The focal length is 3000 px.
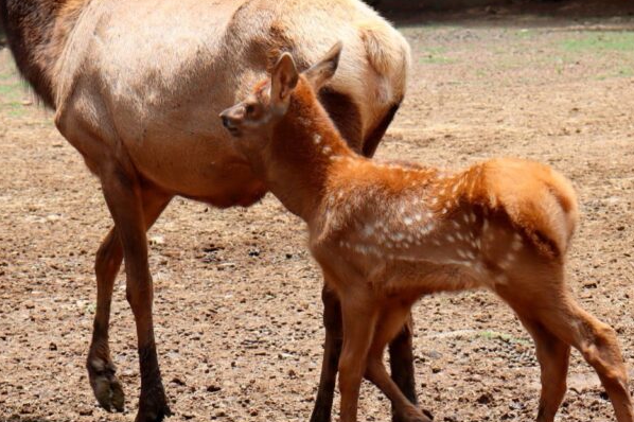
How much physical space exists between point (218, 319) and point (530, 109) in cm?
1130

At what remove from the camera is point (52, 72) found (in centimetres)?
1246

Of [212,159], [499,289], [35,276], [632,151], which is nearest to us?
[499,289]

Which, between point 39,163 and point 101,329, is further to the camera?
point 39,163

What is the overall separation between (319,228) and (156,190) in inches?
88.9

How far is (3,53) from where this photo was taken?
123 ft

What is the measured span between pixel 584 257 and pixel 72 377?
12.1 feet

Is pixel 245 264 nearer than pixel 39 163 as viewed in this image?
Yes

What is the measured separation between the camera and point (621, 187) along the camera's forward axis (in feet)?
59.5

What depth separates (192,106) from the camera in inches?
423

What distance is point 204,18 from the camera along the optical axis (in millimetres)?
11028

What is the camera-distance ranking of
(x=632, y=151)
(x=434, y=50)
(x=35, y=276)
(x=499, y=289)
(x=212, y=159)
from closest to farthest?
(x=499, y=289) < (x=212, y=159) < (x=35, y=276) < (x=632, y=151) < (x=434, y=50)

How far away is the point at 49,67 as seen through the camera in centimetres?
1260

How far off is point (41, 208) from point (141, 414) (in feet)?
25.0

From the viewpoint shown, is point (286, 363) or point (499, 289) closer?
point (499, 289)

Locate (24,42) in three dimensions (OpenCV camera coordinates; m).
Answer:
(-1.27, -0.73, 13.01)

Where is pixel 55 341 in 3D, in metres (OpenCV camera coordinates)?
(-1.14, 0.57, 13.13)

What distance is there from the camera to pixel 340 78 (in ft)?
33.3

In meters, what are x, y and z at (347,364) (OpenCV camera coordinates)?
(0.09, 0.48, 9.34)

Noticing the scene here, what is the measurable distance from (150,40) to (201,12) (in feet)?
0.88

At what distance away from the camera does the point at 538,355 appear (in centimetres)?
918

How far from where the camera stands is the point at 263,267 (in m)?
15.3

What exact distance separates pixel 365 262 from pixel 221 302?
4.80m
